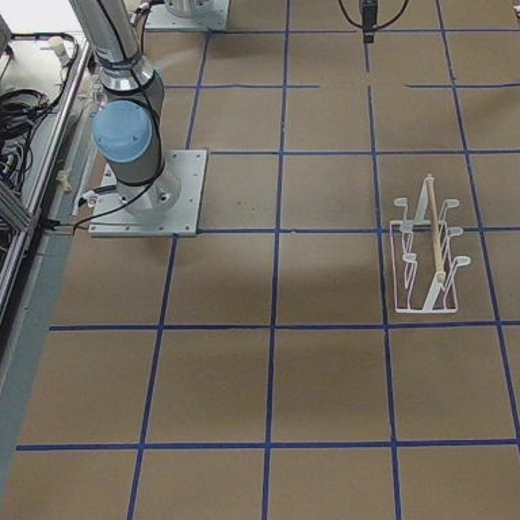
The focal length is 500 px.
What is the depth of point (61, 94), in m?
2.327
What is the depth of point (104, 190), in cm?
122.2
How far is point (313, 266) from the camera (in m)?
1.136
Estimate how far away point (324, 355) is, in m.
1.034
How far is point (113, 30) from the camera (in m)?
0.957
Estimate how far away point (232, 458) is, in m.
0.934
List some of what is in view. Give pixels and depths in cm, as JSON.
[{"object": "white wire cup rack", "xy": [432, 259], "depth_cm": 93.7}]
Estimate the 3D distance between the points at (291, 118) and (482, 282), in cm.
66.7
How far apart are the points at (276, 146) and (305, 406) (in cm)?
67.5
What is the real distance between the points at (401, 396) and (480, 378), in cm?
16.4
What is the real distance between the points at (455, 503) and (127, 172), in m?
0.925
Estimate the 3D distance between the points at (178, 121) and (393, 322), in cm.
80.1
